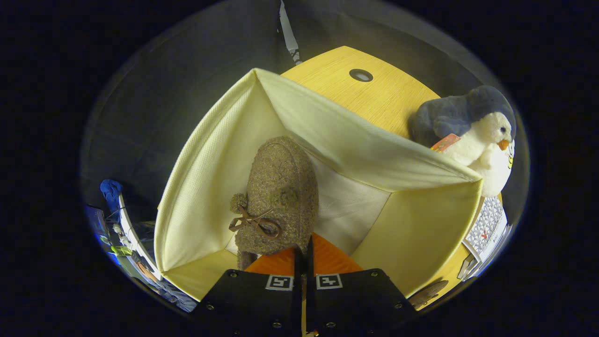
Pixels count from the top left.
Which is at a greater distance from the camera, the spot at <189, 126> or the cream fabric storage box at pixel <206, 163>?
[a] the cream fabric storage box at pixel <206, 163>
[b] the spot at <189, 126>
[b] the spot at <189, 126>
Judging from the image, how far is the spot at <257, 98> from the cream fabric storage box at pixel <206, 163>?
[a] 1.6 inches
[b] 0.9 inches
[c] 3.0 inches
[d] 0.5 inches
[c] 3.0 inches
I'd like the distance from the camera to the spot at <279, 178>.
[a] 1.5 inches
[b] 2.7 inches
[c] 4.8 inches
[c] 4.8 inches
